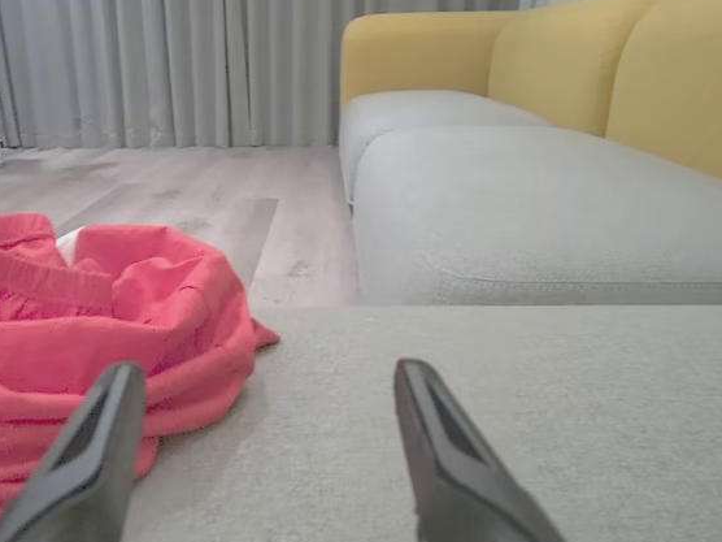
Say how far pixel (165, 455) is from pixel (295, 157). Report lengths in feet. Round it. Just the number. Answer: 10
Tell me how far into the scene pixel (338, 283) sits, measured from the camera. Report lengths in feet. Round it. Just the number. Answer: 5
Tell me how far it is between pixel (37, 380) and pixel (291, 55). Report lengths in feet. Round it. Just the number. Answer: 12
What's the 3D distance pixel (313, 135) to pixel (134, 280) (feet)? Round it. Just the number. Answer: 12
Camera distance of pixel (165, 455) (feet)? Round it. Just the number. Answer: 1
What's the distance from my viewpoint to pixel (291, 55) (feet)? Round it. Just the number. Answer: 12
